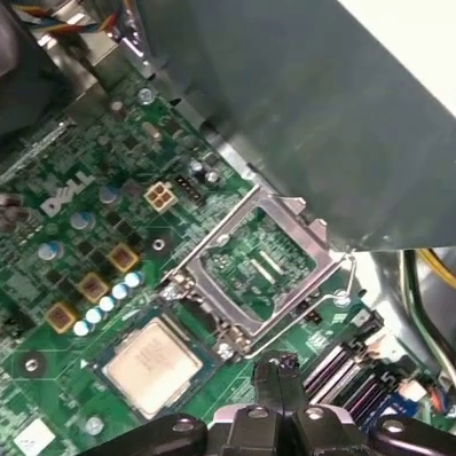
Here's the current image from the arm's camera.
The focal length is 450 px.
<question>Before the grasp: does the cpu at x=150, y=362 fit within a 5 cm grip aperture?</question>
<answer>Yes</answer>
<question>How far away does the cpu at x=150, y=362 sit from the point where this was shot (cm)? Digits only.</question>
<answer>19.6</answer>
